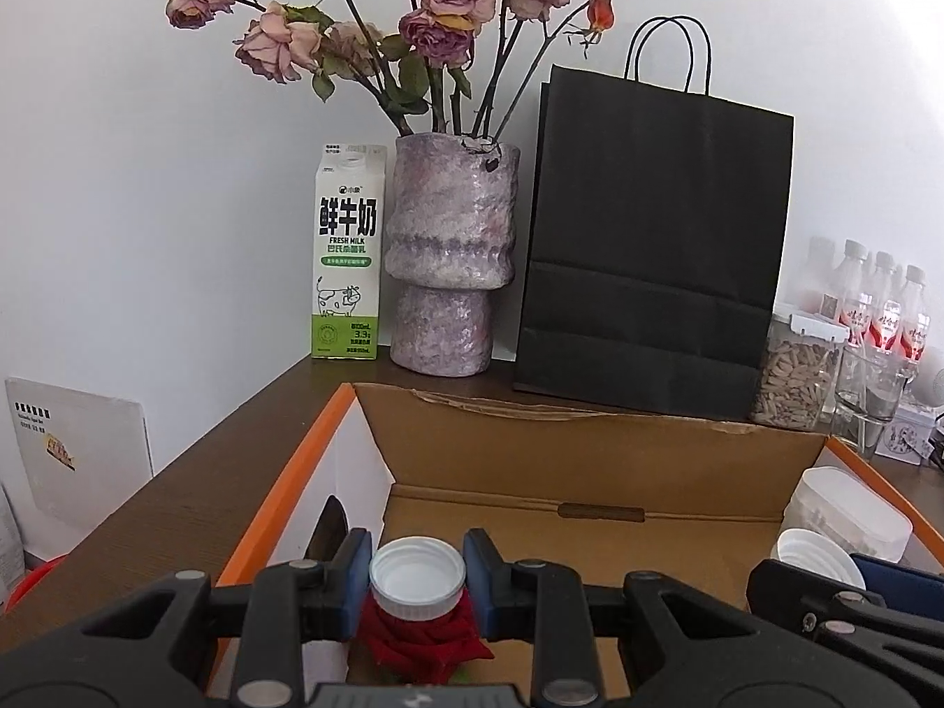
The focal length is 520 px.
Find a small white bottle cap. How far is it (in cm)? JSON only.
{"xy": [417, 575], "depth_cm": 13.2}
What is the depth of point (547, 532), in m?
0.295
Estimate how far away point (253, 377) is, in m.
0.719
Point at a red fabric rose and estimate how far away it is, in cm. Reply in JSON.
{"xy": [424, 645], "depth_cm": 18.3}
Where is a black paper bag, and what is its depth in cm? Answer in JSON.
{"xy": [655, 247], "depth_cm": 44.3}
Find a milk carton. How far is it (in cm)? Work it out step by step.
Position in the image: (347, 254)
Endpoints: (313, 249), (381, 253)
Span in pixels = √((381 − 313)² + (253 − 249)²) = 68 px
Actual span ≈ 7.1 cm
Distance from the camera = focal length × actual span / span in pixels = 520 × 7.1 / 68 = 54.3 cm
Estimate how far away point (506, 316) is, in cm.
56.1
